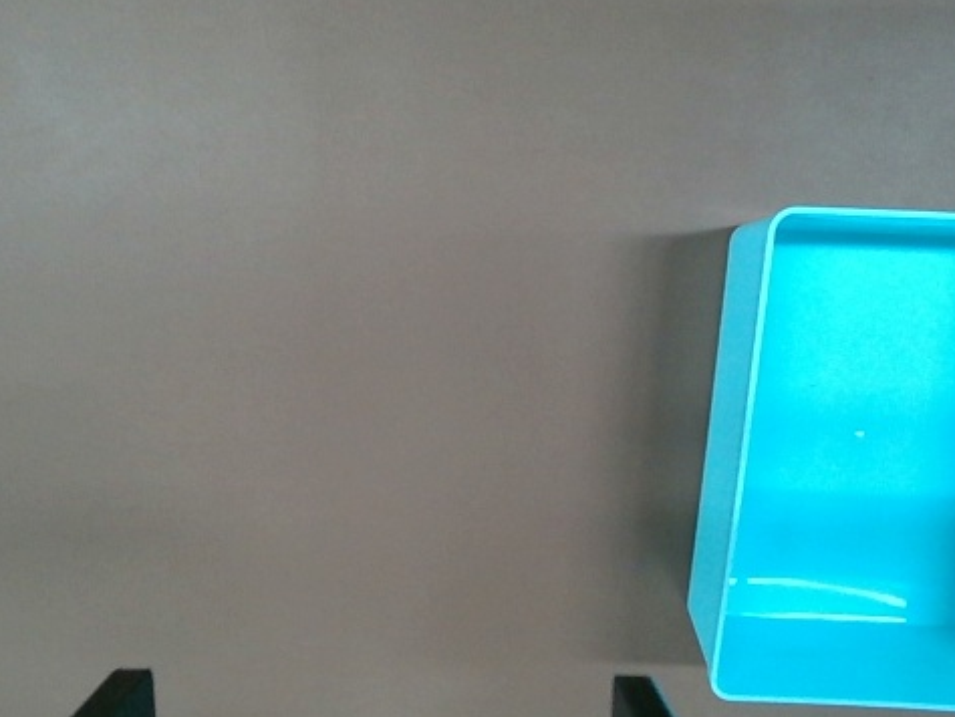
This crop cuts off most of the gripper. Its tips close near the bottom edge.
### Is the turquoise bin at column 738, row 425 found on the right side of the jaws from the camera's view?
yes

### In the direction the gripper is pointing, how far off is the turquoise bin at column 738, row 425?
31.3 centimeters

